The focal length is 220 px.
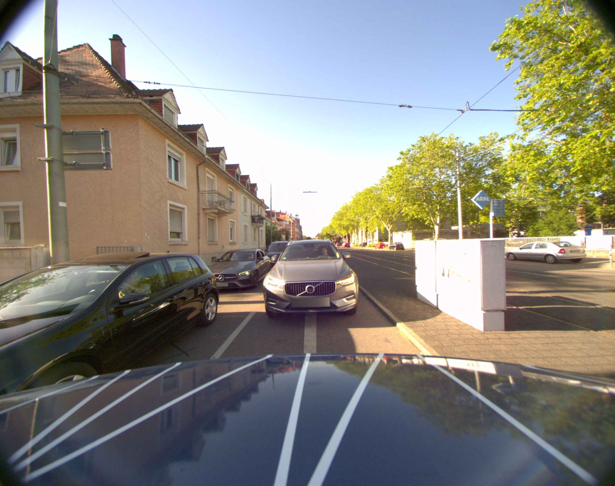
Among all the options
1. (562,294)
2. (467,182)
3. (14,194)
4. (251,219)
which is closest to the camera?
(562,294)

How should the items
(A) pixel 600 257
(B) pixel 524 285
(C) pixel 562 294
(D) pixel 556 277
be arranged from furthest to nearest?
(A) pixel 600 257, (D) pixel 556 277, (B) pixel 524 285, (C) pixel 562 294

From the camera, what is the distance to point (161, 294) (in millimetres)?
3087

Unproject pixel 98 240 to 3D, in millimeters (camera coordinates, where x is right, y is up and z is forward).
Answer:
(-8999, 199, 9252)

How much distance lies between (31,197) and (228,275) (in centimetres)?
989

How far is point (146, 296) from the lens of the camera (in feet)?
10.1

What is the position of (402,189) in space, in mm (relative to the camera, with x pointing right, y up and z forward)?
(11690, 6946, 26859)

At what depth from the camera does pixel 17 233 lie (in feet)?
31.9

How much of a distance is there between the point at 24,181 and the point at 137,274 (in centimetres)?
1212

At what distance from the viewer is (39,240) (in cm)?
925

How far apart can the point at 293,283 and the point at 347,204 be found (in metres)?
76.7

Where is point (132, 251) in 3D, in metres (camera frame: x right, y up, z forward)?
(-7.28, -0.27, 8.94)

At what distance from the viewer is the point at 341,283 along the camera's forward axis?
403cm

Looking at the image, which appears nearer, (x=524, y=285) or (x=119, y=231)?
(x=524, y=285)

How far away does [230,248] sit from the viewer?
1946 cm

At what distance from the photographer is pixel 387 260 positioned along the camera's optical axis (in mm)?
16839

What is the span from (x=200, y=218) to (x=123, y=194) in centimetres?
519

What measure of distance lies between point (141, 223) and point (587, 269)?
22.7 meters

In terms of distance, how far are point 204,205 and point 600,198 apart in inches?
2703

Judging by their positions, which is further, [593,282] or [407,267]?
[407,267]

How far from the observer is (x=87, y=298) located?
340 centimetres

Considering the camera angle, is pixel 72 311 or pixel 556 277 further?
pixel 556 277

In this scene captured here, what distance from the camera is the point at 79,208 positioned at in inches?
361
